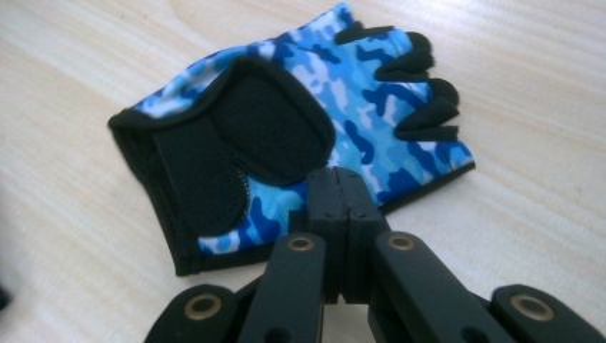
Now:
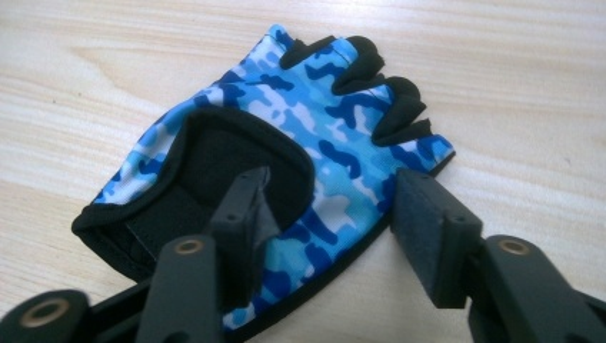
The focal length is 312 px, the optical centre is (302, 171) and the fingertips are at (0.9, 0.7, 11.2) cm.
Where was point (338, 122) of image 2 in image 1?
[369, 106]
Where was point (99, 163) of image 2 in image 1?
[144, 78]
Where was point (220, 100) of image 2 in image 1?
[269, 55]
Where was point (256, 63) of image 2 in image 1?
[313, 32]
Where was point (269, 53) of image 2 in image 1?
[328, 26]
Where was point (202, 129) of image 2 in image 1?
[244, 75]
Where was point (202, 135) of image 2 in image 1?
[243, 79]
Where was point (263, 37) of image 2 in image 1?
[328, 11]
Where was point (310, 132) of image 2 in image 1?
[341, 110]
